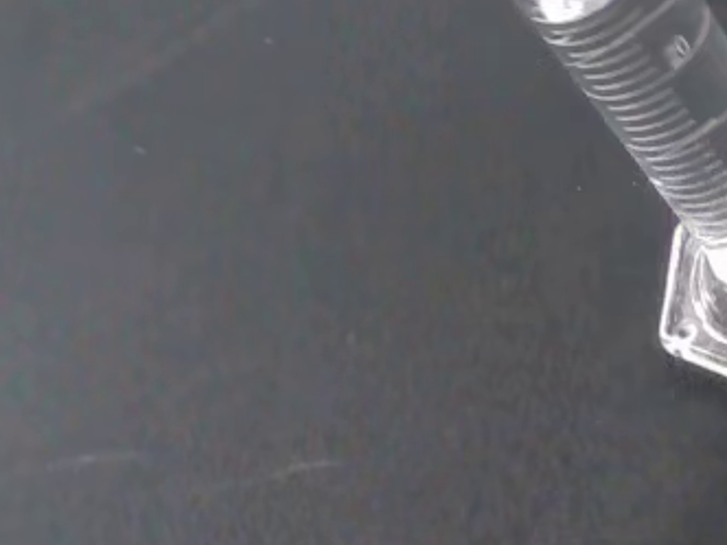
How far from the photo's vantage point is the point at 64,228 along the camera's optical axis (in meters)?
0.501

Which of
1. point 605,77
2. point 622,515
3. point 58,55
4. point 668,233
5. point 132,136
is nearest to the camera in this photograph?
point 605,77

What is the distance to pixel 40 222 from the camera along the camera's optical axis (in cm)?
51.8

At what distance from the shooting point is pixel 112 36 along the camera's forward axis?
1.927ft

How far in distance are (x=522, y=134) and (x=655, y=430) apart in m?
0.116

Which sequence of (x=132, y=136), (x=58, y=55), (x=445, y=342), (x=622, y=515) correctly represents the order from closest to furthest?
(x=622, y=515), (x=445, y=342), (x=132, y=136), (x=58, y=55)

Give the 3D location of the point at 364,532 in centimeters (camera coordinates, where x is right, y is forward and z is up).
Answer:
(0.0, 30.9, -6.0)

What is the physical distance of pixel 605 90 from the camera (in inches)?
9.04

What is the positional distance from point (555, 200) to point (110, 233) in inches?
7.67

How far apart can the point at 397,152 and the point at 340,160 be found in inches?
0.93

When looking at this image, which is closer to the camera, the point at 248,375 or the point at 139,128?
the point at 248,375

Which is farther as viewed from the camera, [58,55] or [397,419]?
[58,55]

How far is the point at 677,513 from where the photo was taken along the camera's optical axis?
0.257 meters

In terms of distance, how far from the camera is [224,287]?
16.11 inches

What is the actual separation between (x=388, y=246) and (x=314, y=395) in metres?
0.048

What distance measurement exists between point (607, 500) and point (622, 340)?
0.132 ft

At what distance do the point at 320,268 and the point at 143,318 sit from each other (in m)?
0.073

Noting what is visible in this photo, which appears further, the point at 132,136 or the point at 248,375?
the point at 132,136

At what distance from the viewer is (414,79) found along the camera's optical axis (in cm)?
41.5

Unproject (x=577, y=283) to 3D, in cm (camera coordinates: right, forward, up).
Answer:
(5.1, 31.4, -0.3)

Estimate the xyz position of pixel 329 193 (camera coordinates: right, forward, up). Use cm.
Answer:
(-1.0, 40.5, 2.4)

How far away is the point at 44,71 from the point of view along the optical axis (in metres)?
0.611

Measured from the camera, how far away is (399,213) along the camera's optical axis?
1.235 feet
